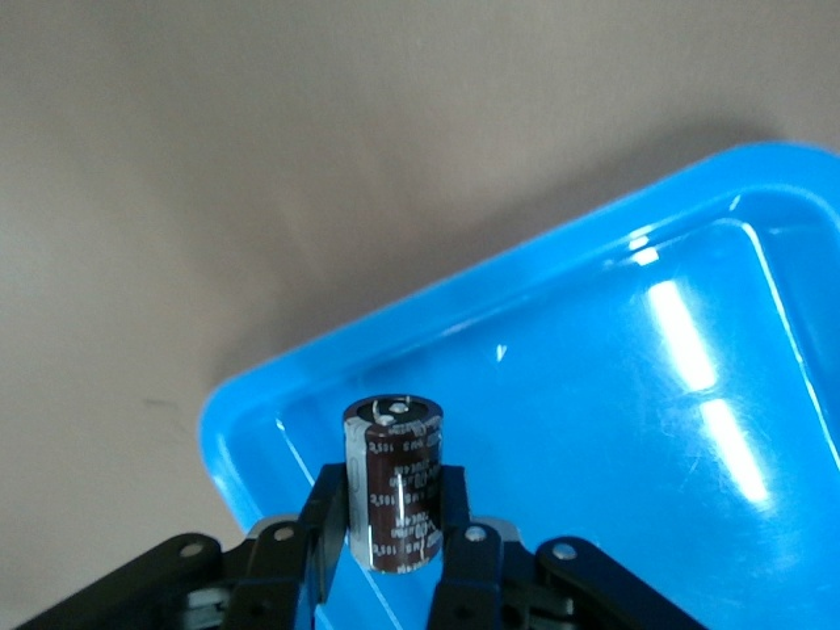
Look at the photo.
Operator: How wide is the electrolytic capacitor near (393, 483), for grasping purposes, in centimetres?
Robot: 2.7
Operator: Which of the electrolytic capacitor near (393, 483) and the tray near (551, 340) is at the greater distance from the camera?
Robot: tray
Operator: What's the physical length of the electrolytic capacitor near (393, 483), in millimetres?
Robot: 52
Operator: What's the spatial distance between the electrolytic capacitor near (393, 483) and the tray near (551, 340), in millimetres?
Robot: 92
